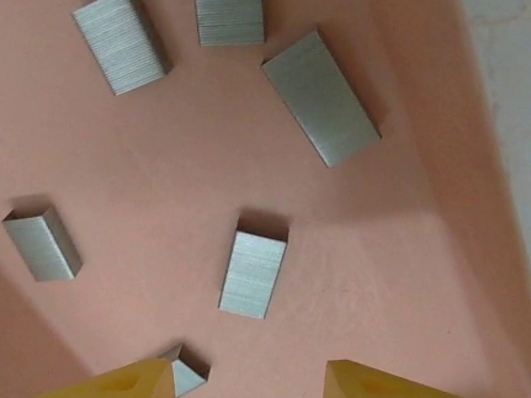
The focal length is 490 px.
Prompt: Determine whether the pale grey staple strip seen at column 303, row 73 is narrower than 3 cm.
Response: yep

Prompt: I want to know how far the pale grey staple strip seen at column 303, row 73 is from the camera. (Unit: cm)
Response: 9.2 cm

